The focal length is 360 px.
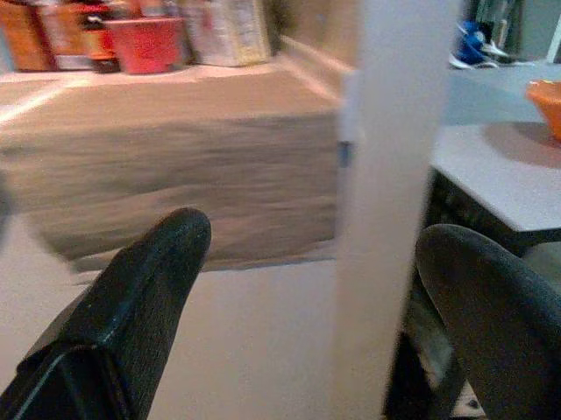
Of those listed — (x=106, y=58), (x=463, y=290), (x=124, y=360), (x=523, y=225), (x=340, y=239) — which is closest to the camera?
(x=124, y=360)

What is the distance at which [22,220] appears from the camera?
13.57 inches

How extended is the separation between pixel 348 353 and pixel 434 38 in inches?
16.59

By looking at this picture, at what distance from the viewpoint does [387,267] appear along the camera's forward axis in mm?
424

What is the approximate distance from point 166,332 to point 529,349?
71mm

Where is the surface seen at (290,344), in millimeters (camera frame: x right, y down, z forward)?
(10, 186, 491)

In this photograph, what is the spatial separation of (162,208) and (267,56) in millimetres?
370

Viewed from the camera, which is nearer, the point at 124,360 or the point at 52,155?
the point at 124,360

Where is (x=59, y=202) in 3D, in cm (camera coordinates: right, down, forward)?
(-20.0, -0.6, 31.6)

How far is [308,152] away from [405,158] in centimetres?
9.7

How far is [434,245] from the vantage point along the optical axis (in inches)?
3.77

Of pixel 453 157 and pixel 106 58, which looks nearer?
pixel 453 157

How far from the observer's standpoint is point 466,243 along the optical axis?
0.275 ft

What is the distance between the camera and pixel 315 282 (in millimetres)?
427

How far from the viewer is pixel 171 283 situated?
0.08 meters

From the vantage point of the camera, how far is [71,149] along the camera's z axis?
295 millimetres

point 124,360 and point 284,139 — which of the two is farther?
point 284,139

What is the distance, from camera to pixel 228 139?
0.30 m

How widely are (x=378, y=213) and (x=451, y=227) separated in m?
0.29

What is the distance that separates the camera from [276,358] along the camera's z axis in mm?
506

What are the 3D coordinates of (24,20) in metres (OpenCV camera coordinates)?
(-0.443, -0.325, 0.609)

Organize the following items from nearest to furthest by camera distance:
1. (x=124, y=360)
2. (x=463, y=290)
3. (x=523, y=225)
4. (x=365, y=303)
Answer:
(x=124, y=360)
(x=463, y=290)
(x=523, y=225)
(x=365, y=303)

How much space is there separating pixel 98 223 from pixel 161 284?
0.976ft
